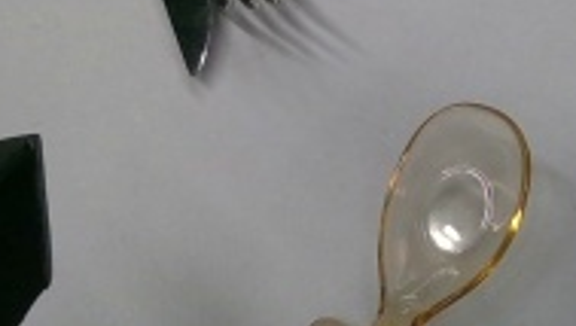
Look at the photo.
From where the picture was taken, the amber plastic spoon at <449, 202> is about 14 centimetres away.
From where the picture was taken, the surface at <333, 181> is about 15 centimetres away.
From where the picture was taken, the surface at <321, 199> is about 15 centimetres away.
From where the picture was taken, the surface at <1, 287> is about 8 centimetres away.
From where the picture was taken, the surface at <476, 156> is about 15 centimetres away.
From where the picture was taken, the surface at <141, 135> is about 17 centimetres away.
